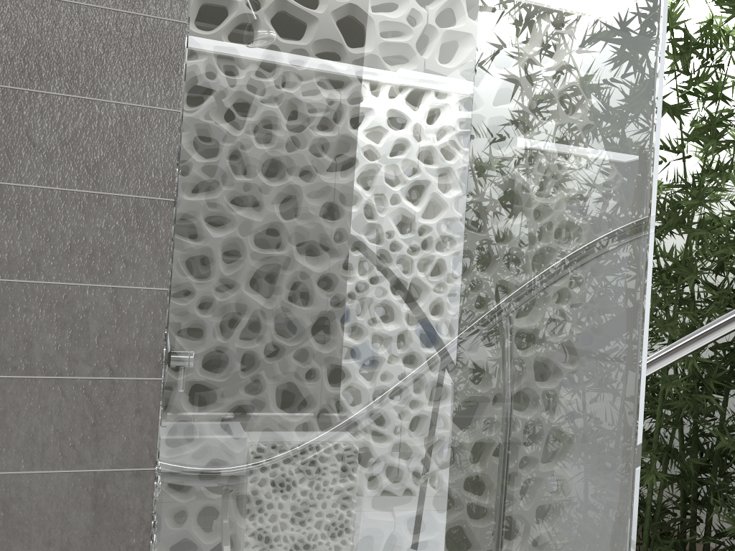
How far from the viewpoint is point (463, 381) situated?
1.10 meters

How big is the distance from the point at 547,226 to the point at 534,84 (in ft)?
0.84

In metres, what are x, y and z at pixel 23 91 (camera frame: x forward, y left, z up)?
(0.88, 0.48, 0.26)

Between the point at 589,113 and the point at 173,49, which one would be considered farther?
the point at 589,113

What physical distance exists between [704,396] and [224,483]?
125 inches

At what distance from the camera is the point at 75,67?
905 mm

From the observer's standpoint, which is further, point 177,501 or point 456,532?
point 456,532

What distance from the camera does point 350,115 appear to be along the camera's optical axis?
1034mm

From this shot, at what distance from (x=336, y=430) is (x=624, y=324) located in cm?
59

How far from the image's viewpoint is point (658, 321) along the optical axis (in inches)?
130

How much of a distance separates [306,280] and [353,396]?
8.1 inches

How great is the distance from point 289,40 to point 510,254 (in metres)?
0.52

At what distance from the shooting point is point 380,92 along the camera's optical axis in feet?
3.45

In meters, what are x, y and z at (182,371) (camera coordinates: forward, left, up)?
(0.96, 0.28, -0.14)

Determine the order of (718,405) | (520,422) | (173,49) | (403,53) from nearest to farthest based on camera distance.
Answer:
1. (173,49)
2. (403,53)
3. (520,422)
4. (718,405)

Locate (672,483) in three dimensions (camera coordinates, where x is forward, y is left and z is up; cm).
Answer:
(375, -180, -123)

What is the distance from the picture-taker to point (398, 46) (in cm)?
106

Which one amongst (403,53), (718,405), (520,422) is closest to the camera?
(403,53)

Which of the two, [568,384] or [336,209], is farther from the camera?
[568,384]

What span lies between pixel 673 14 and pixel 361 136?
342 centimetres

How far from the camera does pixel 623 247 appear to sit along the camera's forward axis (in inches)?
47.4

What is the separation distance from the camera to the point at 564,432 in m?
1.17

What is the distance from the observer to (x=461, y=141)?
43.2 inches
